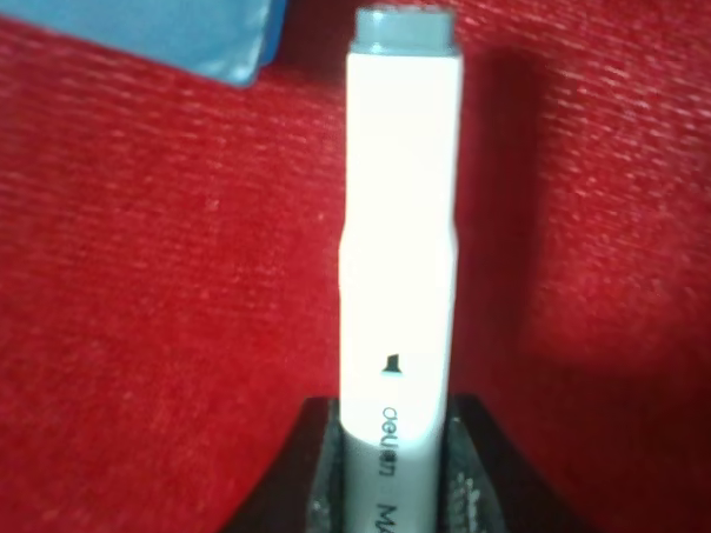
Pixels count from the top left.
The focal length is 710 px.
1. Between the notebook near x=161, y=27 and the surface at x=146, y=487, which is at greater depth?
The surface at x=146, y=487
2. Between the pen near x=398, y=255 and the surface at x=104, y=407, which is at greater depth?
The surface at x=104, y=407
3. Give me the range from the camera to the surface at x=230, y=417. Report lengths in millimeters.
156 millimeters
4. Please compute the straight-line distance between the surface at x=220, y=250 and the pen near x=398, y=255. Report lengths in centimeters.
5.7 centimeters
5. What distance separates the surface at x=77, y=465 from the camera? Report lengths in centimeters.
9.5 centimeters
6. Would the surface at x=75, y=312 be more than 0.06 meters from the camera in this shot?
Yes
